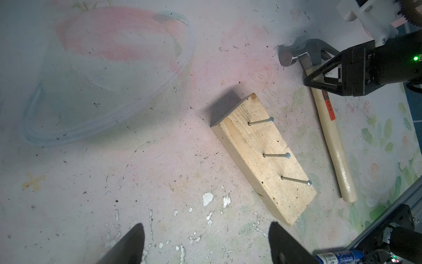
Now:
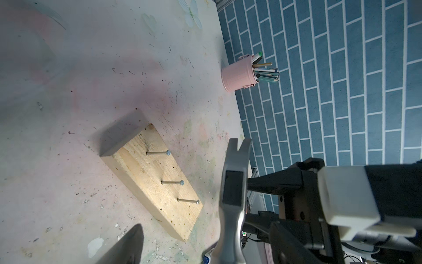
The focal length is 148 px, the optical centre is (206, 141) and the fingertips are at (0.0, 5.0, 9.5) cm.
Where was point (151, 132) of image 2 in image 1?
[253, 102]
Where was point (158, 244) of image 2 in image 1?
[258, 218]
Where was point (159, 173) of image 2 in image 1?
[261, 145]
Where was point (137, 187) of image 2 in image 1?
[239, 155]
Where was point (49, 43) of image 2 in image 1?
[179, 40]
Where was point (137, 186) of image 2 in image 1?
[239, 154]
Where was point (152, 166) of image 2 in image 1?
[253, 137]
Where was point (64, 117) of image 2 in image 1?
[187, 96]
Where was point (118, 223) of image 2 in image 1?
[223, 186]
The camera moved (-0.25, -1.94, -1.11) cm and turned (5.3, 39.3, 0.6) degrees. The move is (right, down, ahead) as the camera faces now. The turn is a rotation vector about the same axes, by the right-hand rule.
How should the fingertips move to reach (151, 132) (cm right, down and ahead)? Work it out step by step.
Match in image 1: (253, 102)
Lens distortion: small, but non-square pixels can throw off triangulation
Depth by eye ≈ 24.0 cm
Right of the camera ≈ -8.9 cm
Down from the camera ≈ -1.3 cm
From the fingertips = (right, down, depth) - fingertips = (-8.9, -1.3, 24.0) - (0.0, 5.0, 9.5) = (-8.9, -6.3, 14.5) cm
Would closing now pinch that exact spot? no
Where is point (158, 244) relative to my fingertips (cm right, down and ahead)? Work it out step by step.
Match in image 1: (258, 218)
Lens distortion: small
Without the rotation = (258, 218) rotated by (-5.3, -39.3, -0.6) degrees = (153, 237)
Disparity in y = 237 - 244 = -7 px, too small to triangulate
Depth by eye ≈ 27.4 cm
Right of the camera ≈ -8.9 cm
Down from the camera ≈ 17.9 cm
From the fingertips = (right, down, depth) - fingertips = (-8.9, 17.9, 27.4) - (0.0, 5.0, 9.5) = (-8.9, 12.9, 17.9) cm
Would closing now pinch that exact spot? no
